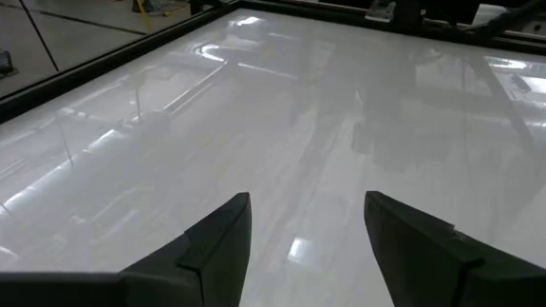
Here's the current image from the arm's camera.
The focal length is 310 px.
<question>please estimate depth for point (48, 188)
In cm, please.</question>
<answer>It's about 24.5cm away.</answer>
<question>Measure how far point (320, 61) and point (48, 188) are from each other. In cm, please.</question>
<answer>Around 39.8cm.</answer>
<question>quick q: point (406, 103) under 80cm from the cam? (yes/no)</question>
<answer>yes</answer>
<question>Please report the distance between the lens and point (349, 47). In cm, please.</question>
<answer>Around 55.6cm.</answer>
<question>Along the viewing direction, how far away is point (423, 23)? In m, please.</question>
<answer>It's 0.617m away.</answer>
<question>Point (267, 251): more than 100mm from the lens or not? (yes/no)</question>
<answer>yes</answer>
